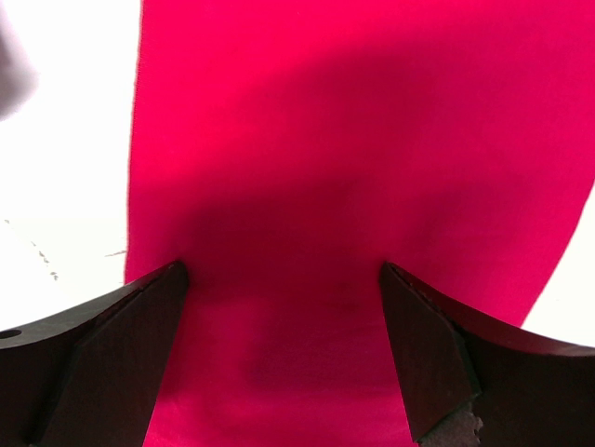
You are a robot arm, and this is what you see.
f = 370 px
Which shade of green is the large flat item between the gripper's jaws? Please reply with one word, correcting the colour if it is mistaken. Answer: Pinkish-red
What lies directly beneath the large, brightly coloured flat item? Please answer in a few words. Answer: A white surface
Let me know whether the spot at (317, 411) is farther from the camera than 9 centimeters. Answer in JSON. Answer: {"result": true}
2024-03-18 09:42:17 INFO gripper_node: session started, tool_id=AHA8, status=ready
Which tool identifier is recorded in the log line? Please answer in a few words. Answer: AHA8
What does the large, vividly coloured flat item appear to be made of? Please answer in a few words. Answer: Fabric, it seems
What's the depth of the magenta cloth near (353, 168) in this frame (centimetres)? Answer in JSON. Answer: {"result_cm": 13.5}
